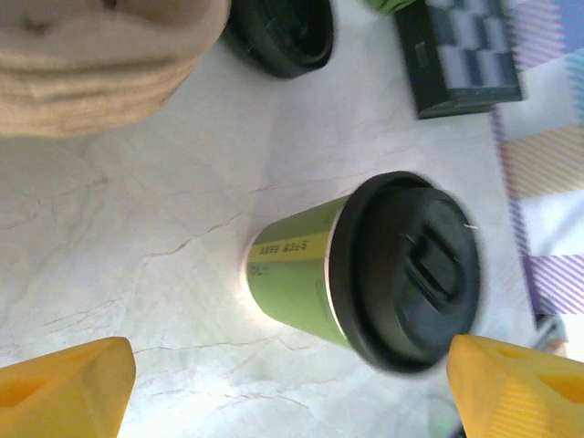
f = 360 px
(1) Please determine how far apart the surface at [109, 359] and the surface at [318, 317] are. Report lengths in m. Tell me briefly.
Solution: Taking depth into account, the surface at [109, 359] and the surface at [318, 317] are 0.096 metres apart.
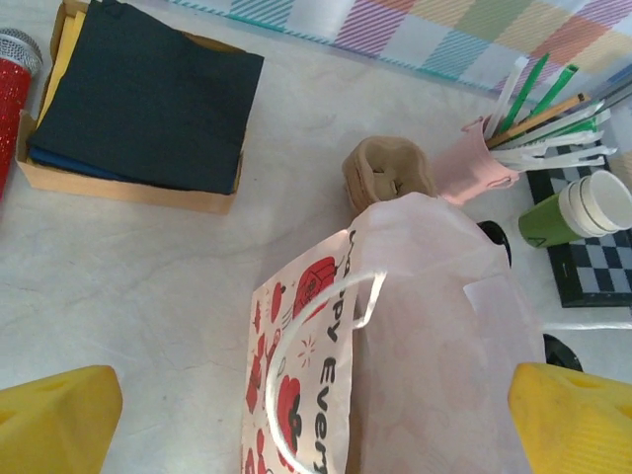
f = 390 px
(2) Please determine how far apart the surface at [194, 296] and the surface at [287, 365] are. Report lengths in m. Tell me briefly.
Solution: Taking depth into account, the surface at [194, 296] and the surface at [287, 365] are 0.204 metres apart.
